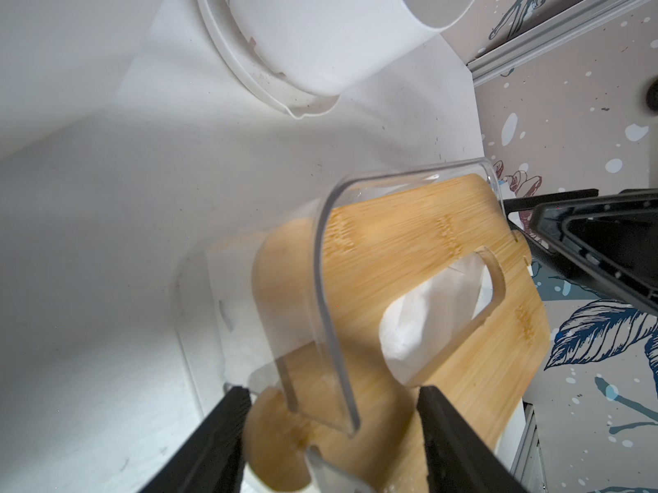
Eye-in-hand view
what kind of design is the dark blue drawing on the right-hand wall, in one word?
leaf

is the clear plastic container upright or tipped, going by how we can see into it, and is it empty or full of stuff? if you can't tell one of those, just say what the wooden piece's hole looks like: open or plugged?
the hole is open

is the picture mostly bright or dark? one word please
bright

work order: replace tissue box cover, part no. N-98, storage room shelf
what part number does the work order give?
the part number is N-98.

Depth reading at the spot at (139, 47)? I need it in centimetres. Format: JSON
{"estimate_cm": 13.4}

